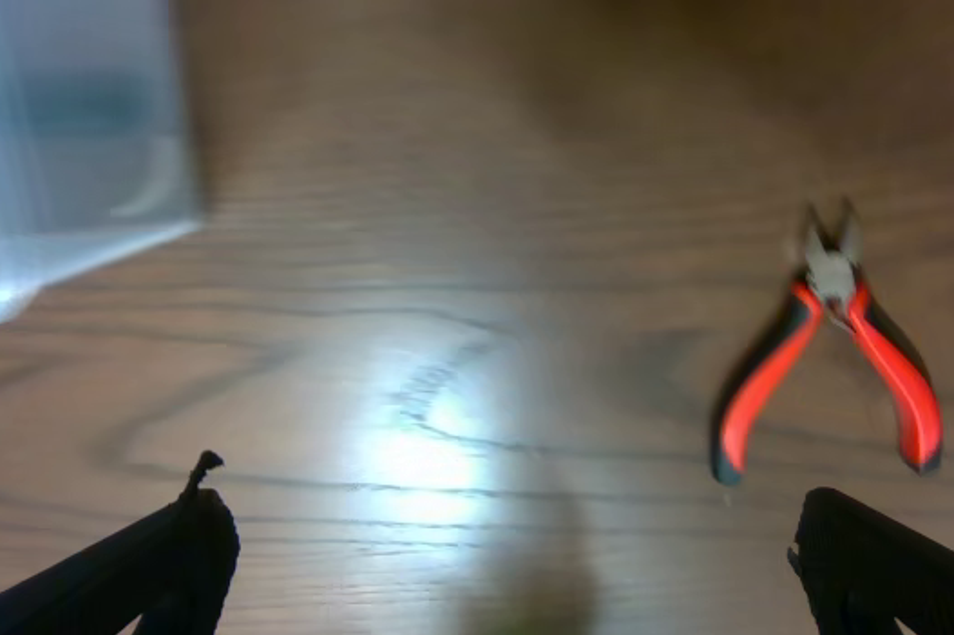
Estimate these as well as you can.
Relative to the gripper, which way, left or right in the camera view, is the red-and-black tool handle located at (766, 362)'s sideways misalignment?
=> Right
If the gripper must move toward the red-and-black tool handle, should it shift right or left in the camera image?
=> Right
